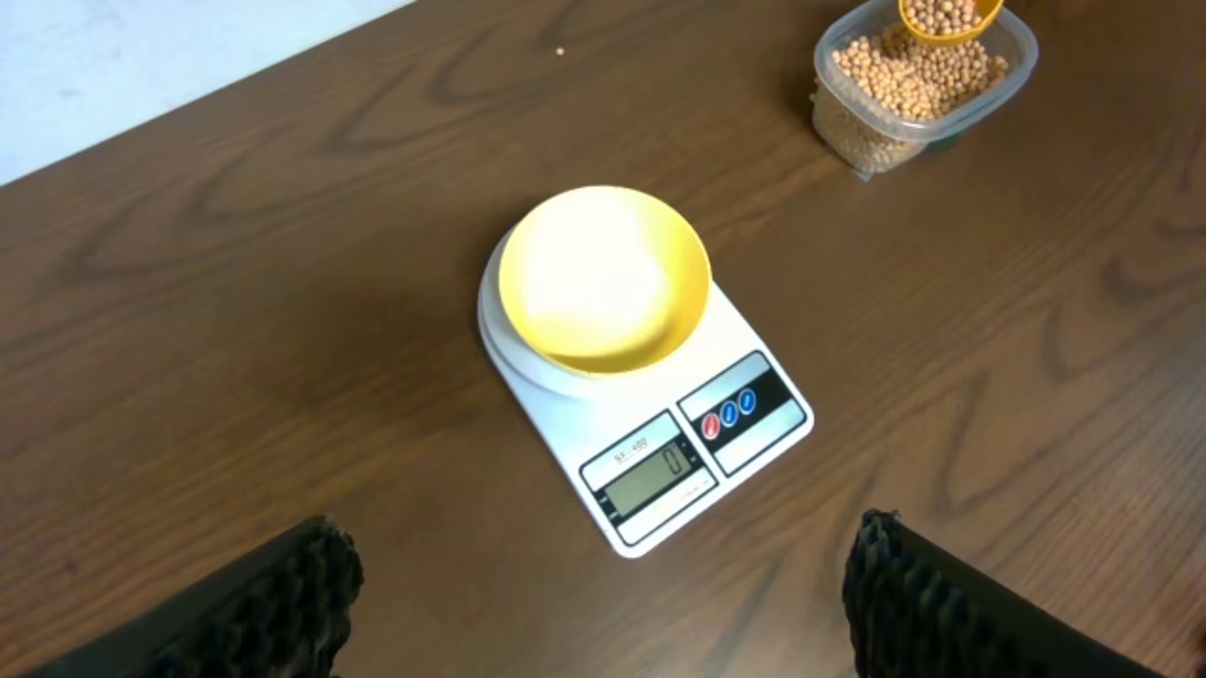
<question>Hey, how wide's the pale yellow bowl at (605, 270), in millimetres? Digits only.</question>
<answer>119</answer>
